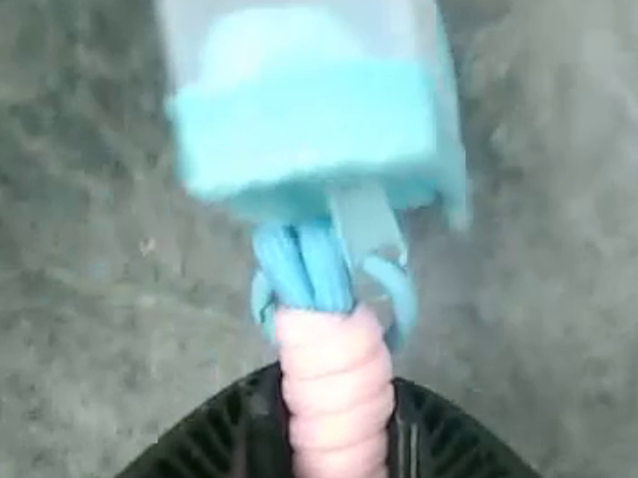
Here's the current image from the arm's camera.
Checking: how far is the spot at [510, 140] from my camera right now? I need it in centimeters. Approximately 20.6cm
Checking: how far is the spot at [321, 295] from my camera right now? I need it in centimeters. Approximately 12.8cm
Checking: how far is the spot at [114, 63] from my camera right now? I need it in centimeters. Approximately 20.0cm
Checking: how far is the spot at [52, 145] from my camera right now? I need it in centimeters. Approximately 19.7cm
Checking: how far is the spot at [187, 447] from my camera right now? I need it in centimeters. Approximately 11.3cm
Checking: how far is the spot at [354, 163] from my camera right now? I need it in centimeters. Approximately 11.8cm
